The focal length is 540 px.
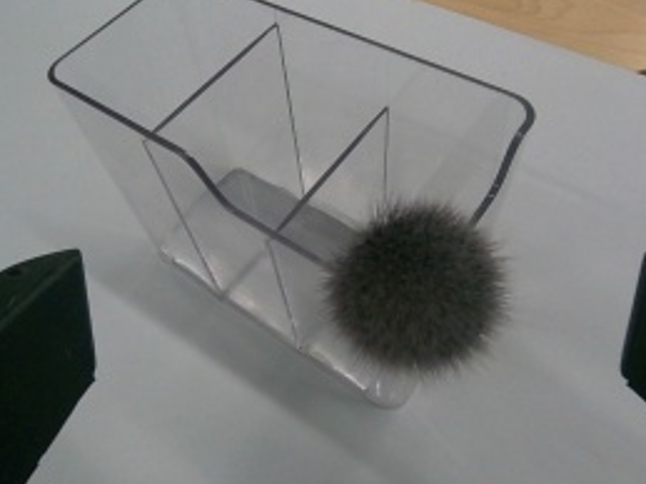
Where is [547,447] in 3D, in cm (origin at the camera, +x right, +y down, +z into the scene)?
(7.7, 7.1, 18.8)

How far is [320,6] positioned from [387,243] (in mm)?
293

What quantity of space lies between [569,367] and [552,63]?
0.552 ft

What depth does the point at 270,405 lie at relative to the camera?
0.660ft

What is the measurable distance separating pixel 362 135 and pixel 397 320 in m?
0.092

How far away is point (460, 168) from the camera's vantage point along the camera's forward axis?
0.552 feet

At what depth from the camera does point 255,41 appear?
16.7 cm

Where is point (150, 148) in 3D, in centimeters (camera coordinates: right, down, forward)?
(-4.6, -2.5, 14.4)

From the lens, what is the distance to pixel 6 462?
0.219 ft

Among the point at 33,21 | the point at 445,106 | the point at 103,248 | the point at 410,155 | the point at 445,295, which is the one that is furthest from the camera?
the point at 33,21

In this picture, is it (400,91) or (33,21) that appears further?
(33,21)

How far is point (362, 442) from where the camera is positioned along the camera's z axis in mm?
192

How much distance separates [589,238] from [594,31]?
169mm

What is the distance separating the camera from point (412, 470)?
186 millimetres

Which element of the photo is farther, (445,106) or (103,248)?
(103,248)

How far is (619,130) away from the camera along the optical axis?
0.261 meters

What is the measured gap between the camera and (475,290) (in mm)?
80

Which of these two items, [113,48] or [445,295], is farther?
[113,48]

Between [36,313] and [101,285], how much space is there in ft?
0.564

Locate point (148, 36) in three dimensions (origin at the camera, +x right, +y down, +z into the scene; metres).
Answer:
(-0.059, -0.069, 0.180)

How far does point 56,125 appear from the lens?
0.293 m

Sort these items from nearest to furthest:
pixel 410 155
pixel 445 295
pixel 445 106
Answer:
pixel 445 295, pixel 445 106, pixel 410 155

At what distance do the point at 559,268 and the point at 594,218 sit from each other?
3.1 centimetres
